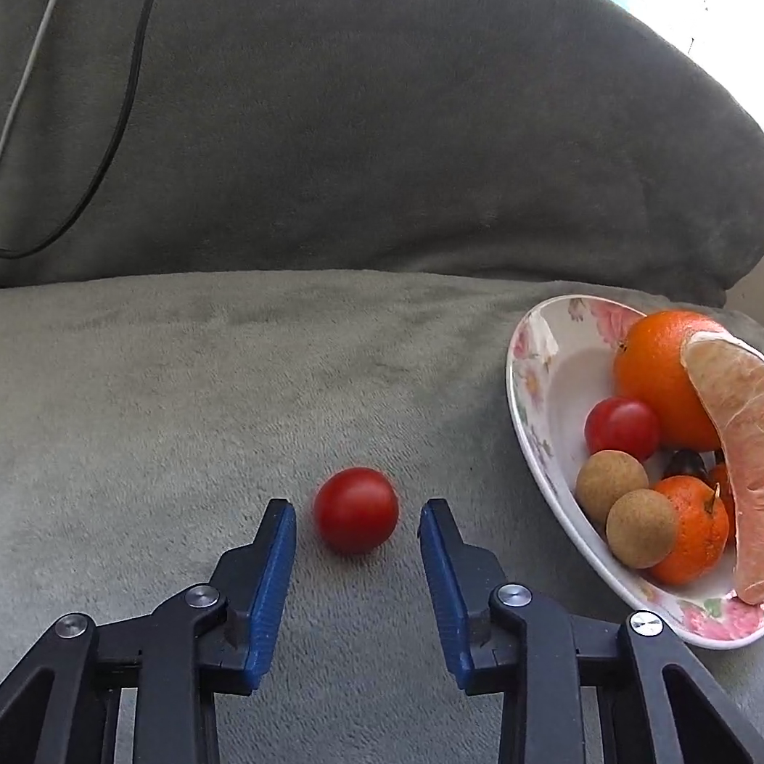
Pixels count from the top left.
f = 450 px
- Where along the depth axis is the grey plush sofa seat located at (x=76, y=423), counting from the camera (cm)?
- 13.7 cm.
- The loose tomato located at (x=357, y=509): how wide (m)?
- About 0.026 m.
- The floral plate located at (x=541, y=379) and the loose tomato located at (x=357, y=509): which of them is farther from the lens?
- I'd go with the floral plate.
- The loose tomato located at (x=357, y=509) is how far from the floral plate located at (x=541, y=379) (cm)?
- It's about 9.5 cm.
